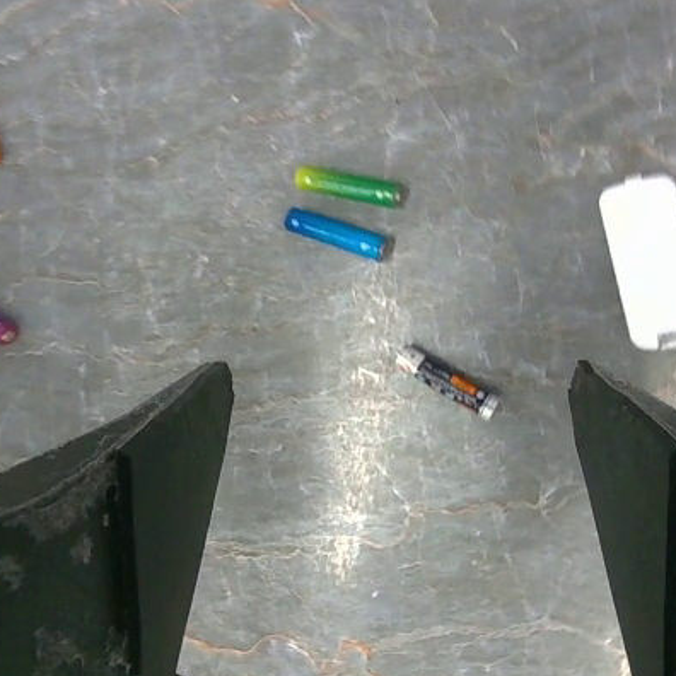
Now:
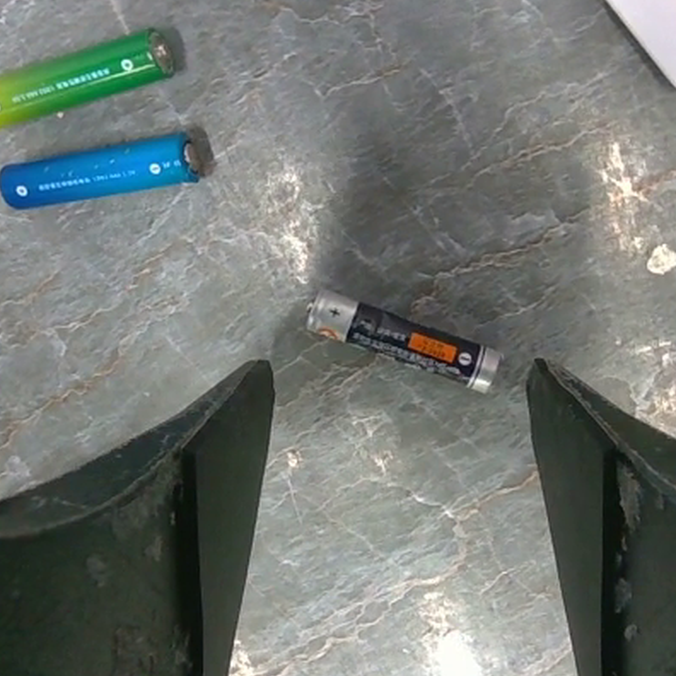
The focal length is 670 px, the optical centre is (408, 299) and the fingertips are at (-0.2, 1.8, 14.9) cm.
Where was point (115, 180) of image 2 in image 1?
[340, 240]
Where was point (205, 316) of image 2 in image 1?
[341, 329]
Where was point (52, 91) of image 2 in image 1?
[337, 187]
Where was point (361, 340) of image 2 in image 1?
[424, 372]
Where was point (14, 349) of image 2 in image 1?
[235, 294]
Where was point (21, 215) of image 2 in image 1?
[282, 232]
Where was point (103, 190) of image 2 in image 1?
[331, 242]
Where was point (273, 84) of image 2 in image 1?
[440, 237]
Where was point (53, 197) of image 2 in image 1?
[306, 233]
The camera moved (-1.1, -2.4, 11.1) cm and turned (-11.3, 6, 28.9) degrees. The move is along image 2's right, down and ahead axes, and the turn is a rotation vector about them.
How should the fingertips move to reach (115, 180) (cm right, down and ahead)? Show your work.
In image 1: (340, 240)
Lens distortion: small
Corrected for the turn = (340, 240) rotated by (11.3, -6, -28.9) degrees = (213, 167)
Shift in x = 213 - 115 = 98 px
Pixels from centre = 213 - 408 = -195 px
Depth = (focal length · move right - pixels from centre · move ahead) / shift = (670 · (-1.1) - (-195) · 11.1) / 98 = (-737 - (-2164.5)) / 98 = 1427.5 / 98 = 14.6 cm
Right of the camera = (x - centre x) · depth / focal length = (115 - 408) · 14.6 / 670 = -6.4 cm
Down from the camera = (y - centre y) · depth / focal length = (180 - 299) · 14.6 / 670 = -2.6 cm
From the fingertips = (right, down, depth) - fingertips = (-6.4, -2.6, 14.6) - (-0.2, 1.8, 14.9) = (-6.2, -4.4, -0.3) cm
Between the fingers? no
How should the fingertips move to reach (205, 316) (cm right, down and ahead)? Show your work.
In image 1: (341, 329)
Lens distortion: small
Corrected for the turn = (341, 329) rotated by (11.3, -6, -28.9) degrees = (262, 248)
Shift in y = 248 - 316 = -68 px
Pixels from centre = 248 - 299 = -51 px
Depth = (focal length · move down - pixels from centre · move ahead) / shift = (670 · (-2.4) - (-51) · 11.1) / (-68) = (-1608 - (-566.1)) / (-68) = -1041.9 / (-68) = 15.3 cm
Right of the camera = (x - centre x) · depth / focal length = (205 - 408) · 15.3 / 670 = -4.6 cm
Down from the camera = (y - centre y) · depth / focal length = (316 - 299) · 15.3 / 670 = 0.4 cm
From the fingertips = (right, down, depth) - fingertips = (-4.6, 0.4, 15.3) - (-0.2, 1.8, 14.9) = (-4.4, -1.4, 0.4) cm
Between the fingers? maybe
